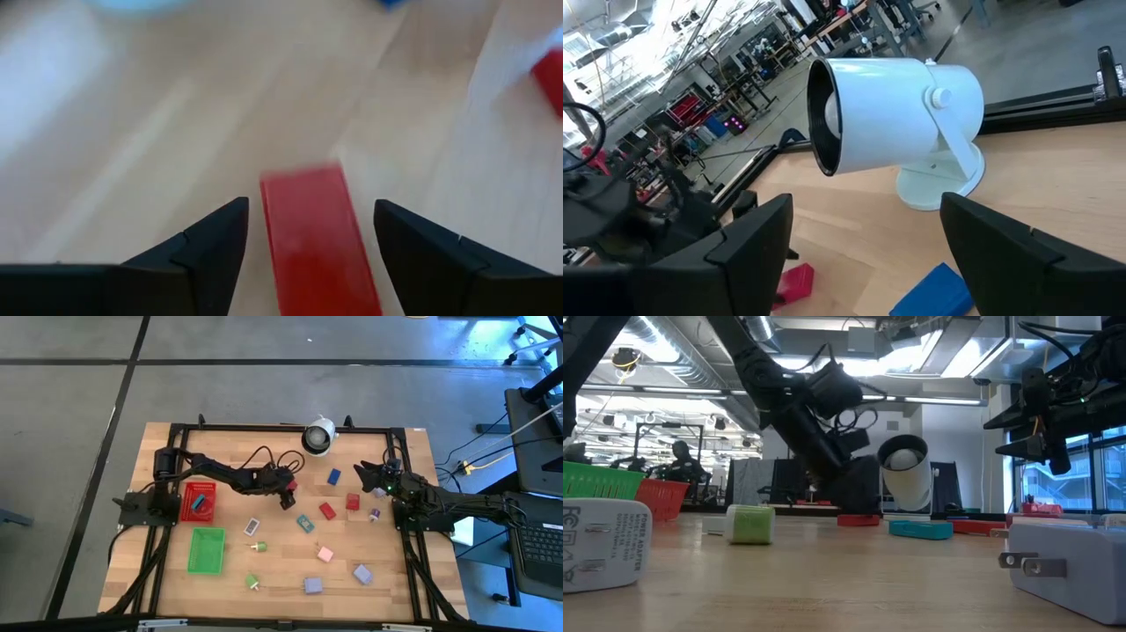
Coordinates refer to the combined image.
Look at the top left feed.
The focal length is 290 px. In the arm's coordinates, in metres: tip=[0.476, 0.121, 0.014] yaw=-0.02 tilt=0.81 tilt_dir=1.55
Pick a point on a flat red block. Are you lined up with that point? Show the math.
Flat red block: at (314, 241)
Where the gripper would land, going straight down: (309, 214)
Error right in the image ≈ 0.002 m
Error up in the image ≈ -0.011 m
Image right, in the arm's axes = (cos(yaw), sin(yaw)) = (cos(-0.02), sin(-0.02)) = (1.000, -0.020)
Image up, in the arm's axes = (-sin(yaw), cos(yaw)) = (0.020, 1.000)
Move = error right * image right + error up * image up = 0.002 * (1.000, -0.020) + (-0.011) * (0.020, 1.000) = (0.002, -0.011) m
Target = tip + move = (0.476, 0.121) + (0.002, -0.011) = (0.478, 0.110) m
Length of the move = sqrt(0.002^2 + (-0.011)^2) = 0.011 m
Lined up (within 0.02 m)? 0.011 < 0.02, so yes
